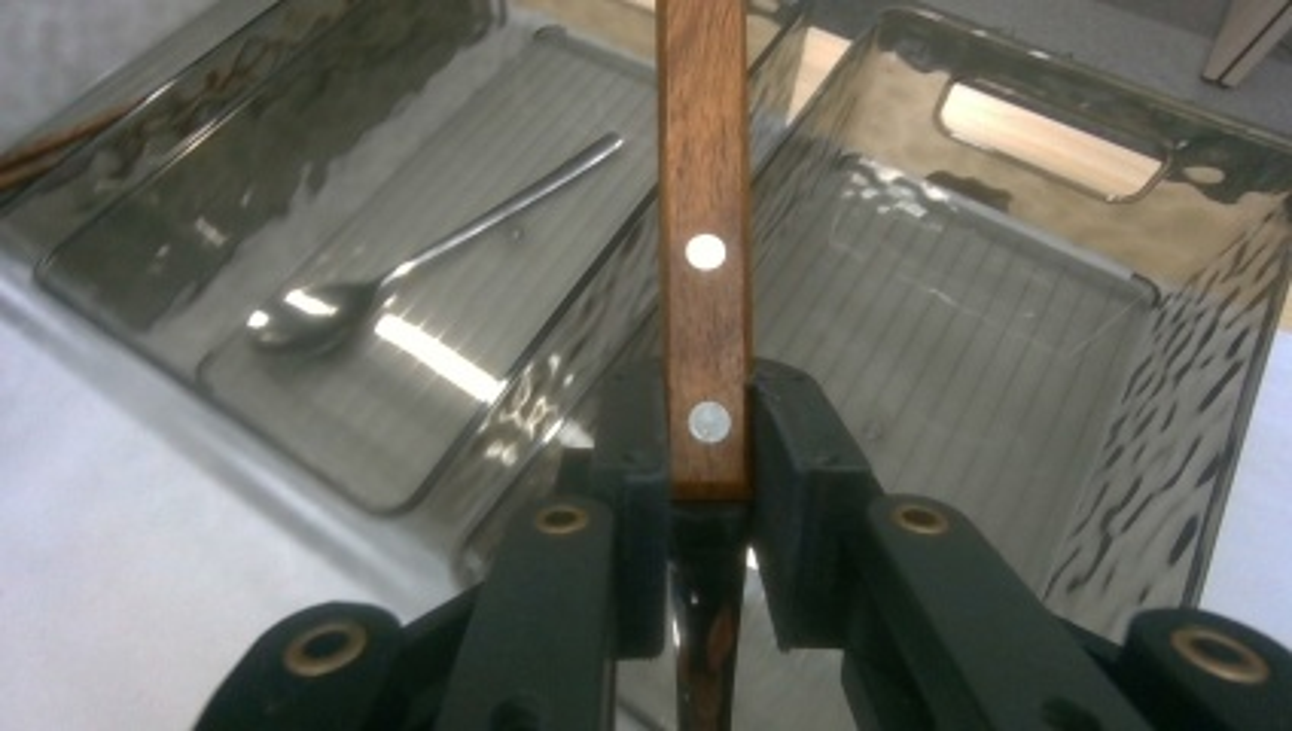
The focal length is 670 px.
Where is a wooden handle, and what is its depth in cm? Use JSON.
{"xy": [696, 296], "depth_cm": 9.0}
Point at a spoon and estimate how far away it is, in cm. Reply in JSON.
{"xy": [306, 321], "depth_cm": 26.8}
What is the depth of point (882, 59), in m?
0.28
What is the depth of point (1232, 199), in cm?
23.9
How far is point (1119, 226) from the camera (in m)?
0.27
